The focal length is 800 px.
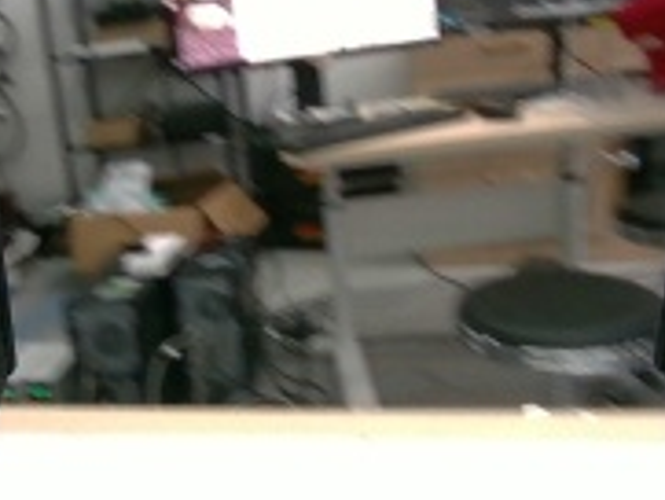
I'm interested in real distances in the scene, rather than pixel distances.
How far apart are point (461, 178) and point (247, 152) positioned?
768 millimetres

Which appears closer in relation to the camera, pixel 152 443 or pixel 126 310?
pixel 152 443

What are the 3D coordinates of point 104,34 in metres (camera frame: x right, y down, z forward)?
(-0.984, -0.928, 3.318)

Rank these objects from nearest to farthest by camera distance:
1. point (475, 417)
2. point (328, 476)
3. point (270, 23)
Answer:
point (328, 476)
point (475, 417)
point (270, 23)

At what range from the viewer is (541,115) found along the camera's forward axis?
1.666 metres

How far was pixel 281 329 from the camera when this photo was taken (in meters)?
2.337

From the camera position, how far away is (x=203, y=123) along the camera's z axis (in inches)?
127.67

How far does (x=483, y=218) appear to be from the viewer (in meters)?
2.094

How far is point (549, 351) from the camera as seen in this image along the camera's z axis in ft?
3.916

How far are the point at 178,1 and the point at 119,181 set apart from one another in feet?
4.062

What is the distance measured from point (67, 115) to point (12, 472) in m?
3.187

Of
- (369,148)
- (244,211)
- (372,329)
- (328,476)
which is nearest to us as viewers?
(328,476)

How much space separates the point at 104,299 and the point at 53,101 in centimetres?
203.5

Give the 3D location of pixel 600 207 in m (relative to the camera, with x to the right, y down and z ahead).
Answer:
(0.792, -0.131, 2.474)

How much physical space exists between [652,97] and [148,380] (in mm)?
1219

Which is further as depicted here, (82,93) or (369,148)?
(82,93)

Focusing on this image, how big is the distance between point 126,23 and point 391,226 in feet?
6.018

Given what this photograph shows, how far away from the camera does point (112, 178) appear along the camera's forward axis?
295.2 centimetres

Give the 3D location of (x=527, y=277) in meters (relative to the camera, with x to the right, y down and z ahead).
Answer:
(0.332, 0.045, 1.432)

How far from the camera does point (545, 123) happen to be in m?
1.617

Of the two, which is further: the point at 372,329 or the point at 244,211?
the point at 244,211

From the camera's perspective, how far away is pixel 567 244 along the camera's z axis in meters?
2.058

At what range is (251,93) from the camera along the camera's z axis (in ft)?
11.061
